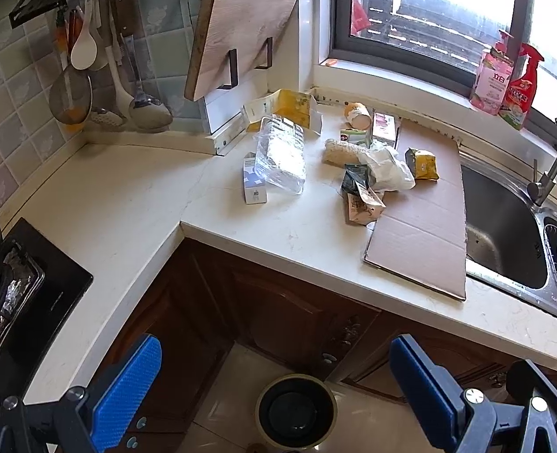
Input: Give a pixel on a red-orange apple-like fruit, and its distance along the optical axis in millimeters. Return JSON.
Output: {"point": null, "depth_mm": null}
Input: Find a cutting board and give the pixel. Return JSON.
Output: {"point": [238, 27]}
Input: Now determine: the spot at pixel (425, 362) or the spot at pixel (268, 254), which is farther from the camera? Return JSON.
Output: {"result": "spot at pixel (268, 254)"}
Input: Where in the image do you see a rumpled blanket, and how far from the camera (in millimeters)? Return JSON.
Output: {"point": null, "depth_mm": null}
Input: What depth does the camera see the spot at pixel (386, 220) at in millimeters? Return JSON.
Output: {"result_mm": 413}
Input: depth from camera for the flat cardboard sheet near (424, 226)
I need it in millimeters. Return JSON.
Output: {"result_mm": 406}
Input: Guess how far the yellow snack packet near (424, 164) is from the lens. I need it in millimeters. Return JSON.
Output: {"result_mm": 459}
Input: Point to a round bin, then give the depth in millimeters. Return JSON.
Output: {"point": [296, 411], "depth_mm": 806}
